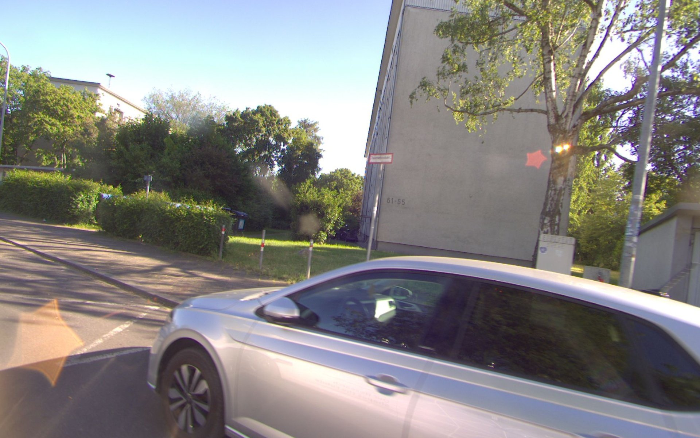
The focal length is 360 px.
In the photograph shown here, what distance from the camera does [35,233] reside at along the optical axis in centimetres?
1180

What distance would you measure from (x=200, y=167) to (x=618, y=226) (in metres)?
43.7

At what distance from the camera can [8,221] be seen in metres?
14.8

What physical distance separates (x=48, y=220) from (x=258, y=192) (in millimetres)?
15208

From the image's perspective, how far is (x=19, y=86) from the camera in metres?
44.3

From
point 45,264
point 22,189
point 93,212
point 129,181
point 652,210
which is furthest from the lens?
point 652,210

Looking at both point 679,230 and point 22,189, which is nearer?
point 679,230

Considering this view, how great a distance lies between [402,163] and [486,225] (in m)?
5.89

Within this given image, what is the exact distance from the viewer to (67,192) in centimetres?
1467

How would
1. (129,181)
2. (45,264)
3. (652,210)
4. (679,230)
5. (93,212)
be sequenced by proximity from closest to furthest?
(45,264) < (679,230) < (93,212) < (129,181) < (652,210)

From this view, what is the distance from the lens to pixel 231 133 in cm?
4508

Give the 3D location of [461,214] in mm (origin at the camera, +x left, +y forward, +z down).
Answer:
(-6238, 20476, -776)

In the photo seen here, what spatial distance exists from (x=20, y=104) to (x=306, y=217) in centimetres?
4593

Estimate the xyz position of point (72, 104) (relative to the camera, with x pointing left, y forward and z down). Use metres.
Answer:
(31.73, 40.94, -13.57)

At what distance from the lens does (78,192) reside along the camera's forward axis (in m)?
14.5

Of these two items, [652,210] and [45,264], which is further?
[652,210]

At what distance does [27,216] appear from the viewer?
16.9 metres

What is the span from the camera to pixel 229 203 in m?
23.4

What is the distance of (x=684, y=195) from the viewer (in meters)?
15.4

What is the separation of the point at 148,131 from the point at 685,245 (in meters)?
27.3

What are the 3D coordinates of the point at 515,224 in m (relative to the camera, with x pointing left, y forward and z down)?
(-9.34, 20.46, -0.24)

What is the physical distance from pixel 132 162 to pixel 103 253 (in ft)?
48.9

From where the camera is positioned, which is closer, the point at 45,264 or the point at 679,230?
the point at 45,264
